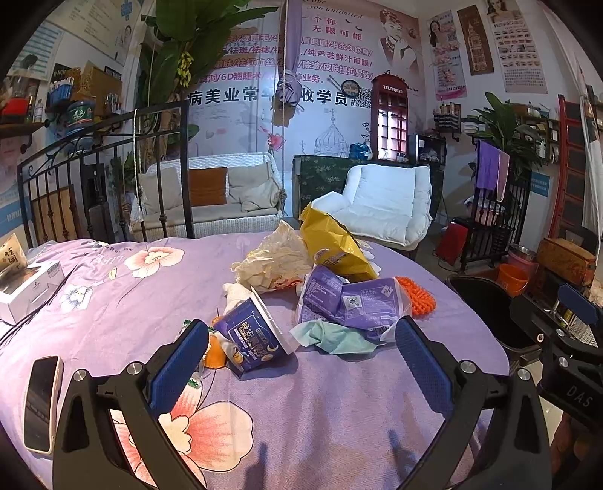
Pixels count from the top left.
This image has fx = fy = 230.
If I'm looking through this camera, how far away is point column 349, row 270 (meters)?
0.291 meters

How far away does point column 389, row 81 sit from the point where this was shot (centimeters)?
223.9 centimeters

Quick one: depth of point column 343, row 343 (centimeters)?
24.7 centimeters

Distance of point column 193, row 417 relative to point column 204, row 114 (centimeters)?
281.2 centimeters

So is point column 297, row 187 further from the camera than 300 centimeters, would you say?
nope

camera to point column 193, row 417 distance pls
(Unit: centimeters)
15.8 centimeters

